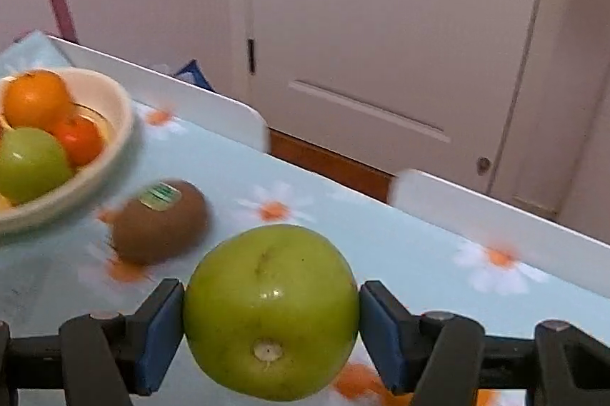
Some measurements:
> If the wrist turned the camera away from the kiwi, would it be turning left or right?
Right
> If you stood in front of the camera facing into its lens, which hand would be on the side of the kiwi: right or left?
Right
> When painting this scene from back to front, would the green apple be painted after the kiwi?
Yes
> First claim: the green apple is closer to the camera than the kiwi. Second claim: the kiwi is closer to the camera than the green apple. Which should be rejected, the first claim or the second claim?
The second claim
